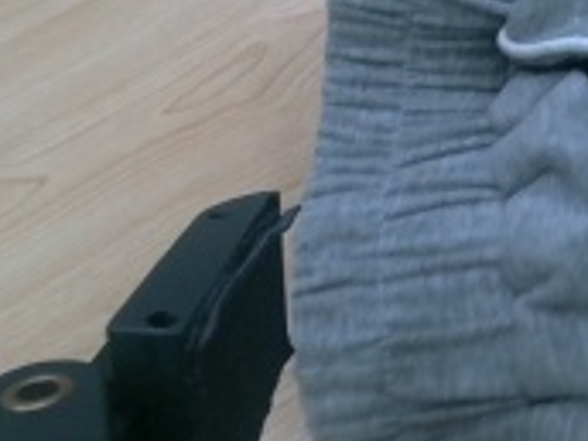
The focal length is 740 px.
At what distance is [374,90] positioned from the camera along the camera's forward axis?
16.7 cm

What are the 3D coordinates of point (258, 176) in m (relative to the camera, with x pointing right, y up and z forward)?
(-0.009, 0.012, 0.204)

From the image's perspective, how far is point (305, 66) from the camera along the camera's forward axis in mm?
222

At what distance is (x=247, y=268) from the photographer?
88 mm

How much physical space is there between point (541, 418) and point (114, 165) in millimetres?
140

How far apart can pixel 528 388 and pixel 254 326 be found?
5.7cm

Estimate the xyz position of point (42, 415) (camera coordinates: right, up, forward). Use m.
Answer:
(-0.021, -0.017, 0.069)

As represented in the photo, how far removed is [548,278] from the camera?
12.1 centimetres

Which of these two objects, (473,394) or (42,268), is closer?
(473,394)

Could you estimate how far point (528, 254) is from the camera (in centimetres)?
12.3

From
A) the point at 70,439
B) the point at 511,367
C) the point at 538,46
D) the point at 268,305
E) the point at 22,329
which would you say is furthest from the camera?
the point at 22,329

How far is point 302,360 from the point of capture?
135 millimetres

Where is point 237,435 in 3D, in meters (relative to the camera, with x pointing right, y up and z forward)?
(-0.006, -0.024, 0.086)

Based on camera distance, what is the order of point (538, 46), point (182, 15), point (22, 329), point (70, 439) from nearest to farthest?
point (70, 439) < point (538, 46) < point (22, 329) < point (182, 15)

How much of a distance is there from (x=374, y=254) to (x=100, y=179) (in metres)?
0.105

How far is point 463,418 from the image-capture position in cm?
12.6

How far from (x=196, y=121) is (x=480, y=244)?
112mm

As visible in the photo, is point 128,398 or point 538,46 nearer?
point 128,398

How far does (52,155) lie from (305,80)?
75 millimetres

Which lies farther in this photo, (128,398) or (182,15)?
(182,15)

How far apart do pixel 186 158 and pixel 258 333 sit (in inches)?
4.99

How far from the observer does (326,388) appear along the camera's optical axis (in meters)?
0.133

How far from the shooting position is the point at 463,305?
0.418 ft
